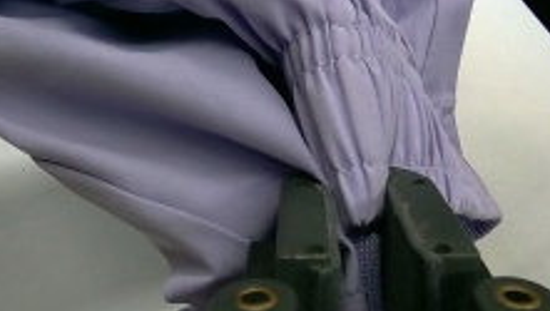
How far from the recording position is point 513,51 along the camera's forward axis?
0.54m

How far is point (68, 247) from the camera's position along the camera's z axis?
0.821ft

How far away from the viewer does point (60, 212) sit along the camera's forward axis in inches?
10.14

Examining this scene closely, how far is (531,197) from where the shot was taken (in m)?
0.42

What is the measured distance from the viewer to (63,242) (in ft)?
0.82

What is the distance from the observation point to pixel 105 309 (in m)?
0.24

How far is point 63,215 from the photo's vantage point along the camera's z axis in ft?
0.85

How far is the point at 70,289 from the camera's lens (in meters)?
0.24

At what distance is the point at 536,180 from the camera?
43.3cm
